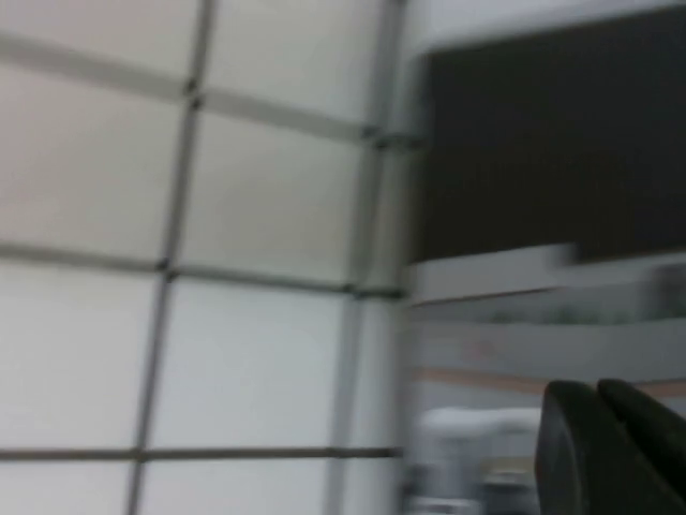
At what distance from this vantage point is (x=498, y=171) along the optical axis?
0.199 m

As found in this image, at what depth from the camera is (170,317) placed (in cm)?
17.1

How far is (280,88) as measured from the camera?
7.53 inches

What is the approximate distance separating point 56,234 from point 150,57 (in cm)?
5.4

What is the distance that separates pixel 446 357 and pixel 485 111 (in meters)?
0.077

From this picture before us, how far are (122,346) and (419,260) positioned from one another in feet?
0.274

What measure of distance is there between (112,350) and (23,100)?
66 mm

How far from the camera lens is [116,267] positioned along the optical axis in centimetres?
16.7

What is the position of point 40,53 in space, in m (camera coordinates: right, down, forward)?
(-0.075, -0.053, 0.164)

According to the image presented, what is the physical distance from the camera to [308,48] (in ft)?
0.645

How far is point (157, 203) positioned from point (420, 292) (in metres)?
0.076

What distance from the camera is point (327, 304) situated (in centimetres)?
19.0

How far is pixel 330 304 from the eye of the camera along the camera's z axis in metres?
0.190

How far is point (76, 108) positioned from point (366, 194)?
0.083 meters

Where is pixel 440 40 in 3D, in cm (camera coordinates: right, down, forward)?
(3.1, -7.0, 20.1)

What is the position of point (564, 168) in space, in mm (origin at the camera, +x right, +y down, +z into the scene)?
(72, -31, 209)

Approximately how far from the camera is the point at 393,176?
0.200 metres

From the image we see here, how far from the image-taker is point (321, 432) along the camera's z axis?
0.184 m
